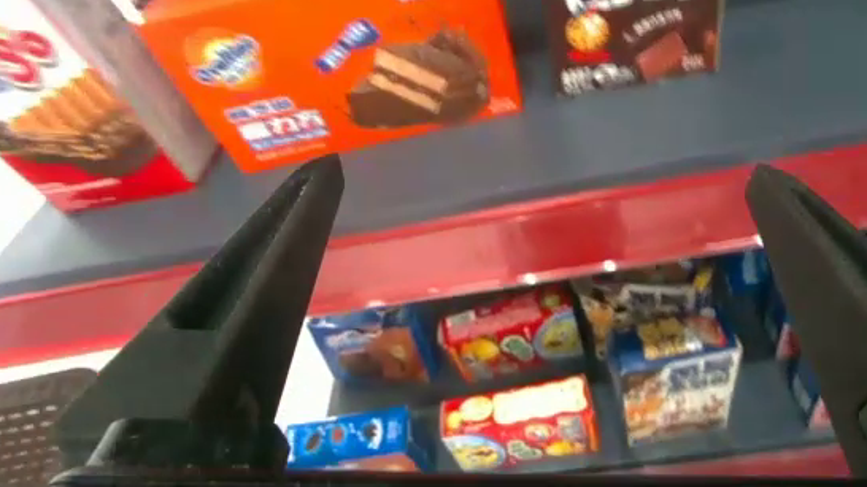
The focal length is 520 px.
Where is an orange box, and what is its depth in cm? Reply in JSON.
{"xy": [332, 51], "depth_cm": 25.2}
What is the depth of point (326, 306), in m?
0.27
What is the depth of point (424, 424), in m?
0.57
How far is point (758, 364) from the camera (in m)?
0.55
